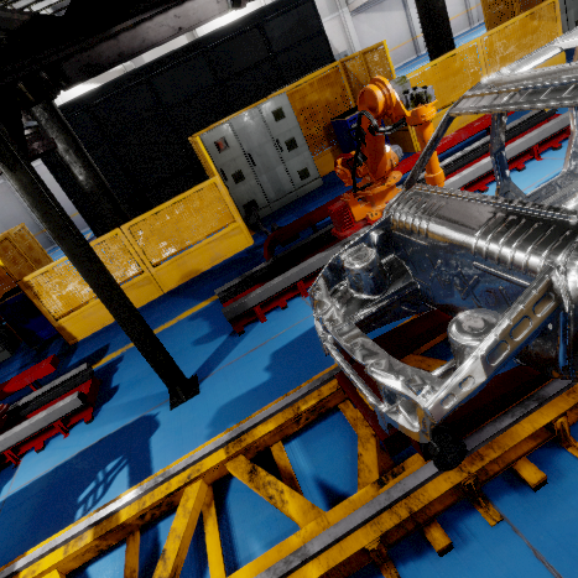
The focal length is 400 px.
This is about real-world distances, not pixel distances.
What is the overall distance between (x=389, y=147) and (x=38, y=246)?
7683 millimetres

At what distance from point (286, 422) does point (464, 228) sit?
2002 mm

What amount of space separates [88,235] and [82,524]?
19.0 m

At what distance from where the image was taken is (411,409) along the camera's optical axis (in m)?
2.17

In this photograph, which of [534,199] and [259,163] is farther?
[259,163]

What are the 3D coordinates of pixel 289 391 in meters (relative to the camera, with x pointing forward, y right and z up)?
(3.87, 0.00, -0.98)

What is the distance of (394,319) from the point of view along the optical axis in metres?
3.21

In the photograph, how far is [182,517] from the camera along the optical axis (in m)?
2.97

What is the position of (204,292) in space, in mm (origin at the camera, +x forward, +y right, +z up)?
(6863, -1461, -54)

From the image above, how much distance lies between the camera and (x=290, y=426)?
329cm

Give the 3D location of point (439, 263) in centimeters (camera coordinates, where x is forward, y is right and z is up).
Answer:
(277, 105, 19)

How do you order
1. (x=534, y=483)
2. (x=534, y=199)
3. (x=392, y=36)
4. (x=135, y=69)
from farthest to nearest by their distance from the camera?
(x=392, y=36) → (x=135, y=69) → (x=534, y=199) → (x=534, y=483)

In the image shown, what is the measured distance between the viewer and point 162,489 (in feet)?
10.5

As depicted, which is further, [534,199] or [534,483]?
[534,199]

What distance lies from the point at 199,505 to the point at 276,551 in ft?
2.98

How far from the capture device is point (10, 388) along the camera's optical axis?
540 cm

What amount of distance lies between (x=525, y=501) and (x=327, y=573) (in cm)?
119

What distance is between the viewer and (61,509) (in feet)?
12.7

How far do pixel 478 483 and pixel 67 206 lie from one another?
2354 centimetres

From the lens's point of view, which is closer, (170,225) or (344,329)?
(344,329)

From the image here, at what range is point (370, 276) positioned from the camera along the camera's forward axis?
309 cm

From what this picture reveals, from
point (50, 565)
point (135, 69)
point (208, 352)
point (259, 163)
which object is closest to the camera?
point (50, 565)

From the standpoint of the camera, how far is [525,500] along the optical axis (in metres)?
2.29
